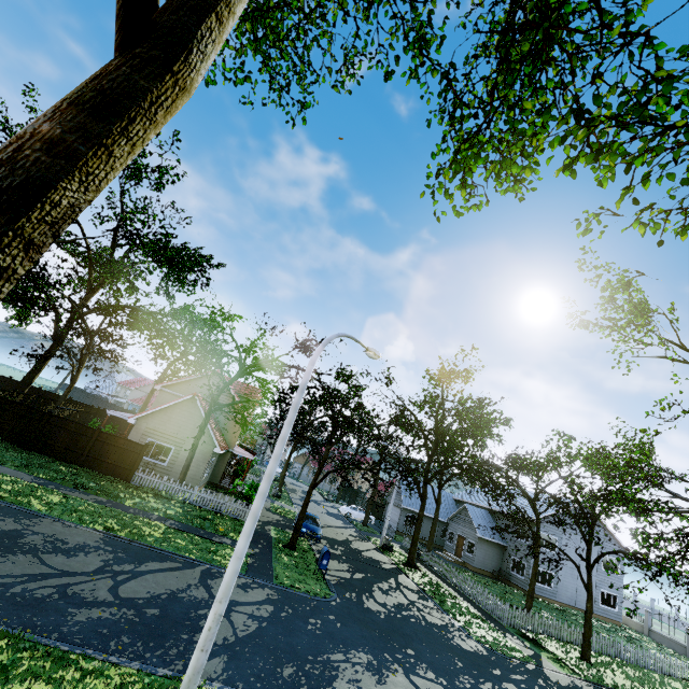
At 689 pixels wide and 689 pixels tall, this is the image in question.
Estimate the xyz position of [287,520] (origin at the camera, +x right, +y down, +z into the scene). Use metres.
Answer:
(-4.58, 14.27, 27.94)

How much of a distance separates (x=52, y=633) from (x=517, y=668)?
672 inches

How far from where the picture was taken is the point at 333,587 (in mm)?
16453

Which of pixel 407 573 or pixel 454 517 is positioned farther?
pixel 454 517

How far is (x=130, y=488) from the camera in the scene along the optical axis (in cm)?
2008

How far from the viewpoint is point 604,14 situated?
790 centimetres

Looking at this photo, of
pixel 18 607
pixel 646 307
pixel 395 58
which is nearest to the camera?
pixel 18 607

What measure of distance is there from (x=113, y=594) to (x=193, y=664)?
16.2 feet

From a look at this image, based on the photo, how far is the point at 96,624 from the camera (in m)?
8.23

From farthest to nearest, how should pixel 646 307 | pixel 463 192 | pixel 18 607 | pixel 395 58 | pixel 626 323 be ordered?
1. pixel 626 323
2. pixel 646 307
3. pixel 395 58
4. pixel 463 192
5. pixel 18 607

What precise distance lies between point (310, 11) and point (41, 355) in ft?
105

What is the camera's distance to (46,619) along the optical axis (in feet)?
25.7

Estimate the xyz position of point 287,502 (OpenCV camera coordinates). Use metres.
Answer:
(-6.15, 17.17, 37.50)

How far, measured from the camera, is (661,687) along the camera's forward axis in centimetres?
1858

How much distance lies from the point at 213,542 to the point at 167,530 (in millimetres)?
2183

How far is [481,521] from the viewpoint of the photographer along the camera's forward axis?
3662 cm

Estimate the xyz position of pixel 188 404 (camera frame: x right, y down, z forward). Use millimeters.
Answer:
(-12016, 4615, 26609)

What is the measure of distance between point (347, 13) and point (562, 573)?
43.5m

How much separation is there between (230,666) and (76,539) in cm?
769

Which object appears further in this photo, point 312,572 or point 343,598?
point 312,572

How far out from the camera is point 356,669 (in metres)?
10.2

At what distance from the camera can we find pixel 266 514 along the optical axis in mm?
27203

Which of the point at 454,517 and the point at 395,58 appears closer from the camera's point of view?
the point at 395,58
